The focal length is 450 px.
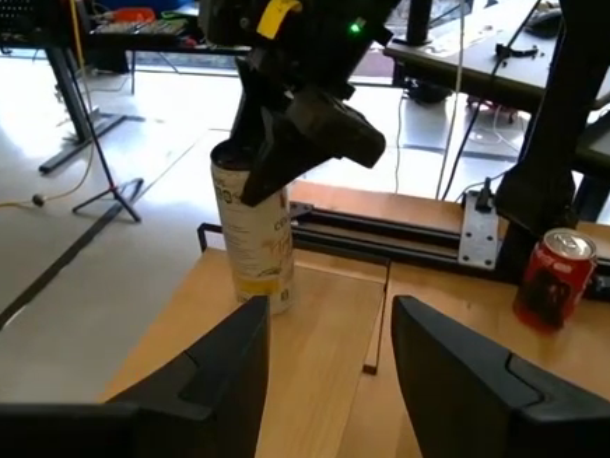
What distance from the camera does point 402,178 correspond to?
2442 mm

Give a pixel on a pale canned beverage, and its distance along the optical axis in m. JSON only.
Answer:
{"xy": [255, 244], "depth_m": 0.366}

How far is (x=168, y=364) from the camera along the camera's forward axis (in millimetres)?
70

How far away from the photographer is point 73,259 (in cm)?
193.6

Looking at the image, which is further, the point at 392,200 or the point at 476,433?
the point at 392,200

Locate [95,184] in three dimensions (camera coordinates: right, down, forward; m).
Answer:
(-1.142, -0.244, 2.425)

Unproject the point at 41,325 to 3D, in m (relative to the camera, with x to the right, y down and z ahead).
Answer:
(-0.984, 0.360, 1.638)

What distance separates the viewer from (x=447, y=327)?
0.086 metres

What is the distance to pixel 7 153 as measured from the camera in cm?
274.6

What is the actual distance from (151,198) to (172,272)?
62.1cm

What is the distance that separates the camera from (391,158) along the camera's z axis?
8.529ft

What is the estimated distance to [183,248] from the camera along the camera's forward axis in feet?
6.473

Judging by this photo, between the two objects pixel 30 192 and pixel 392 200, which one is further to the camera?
pixel 30 192

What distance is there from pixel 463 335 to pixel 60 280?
2047 millimetres

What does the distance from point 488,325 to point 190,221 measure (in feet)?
5.692

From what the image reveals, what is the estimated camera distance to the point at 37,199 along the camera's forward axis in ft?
7.538

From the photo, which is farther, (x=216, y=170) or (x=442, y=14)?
(x=442, y=14)

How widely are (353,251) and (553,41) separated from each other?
676 mm
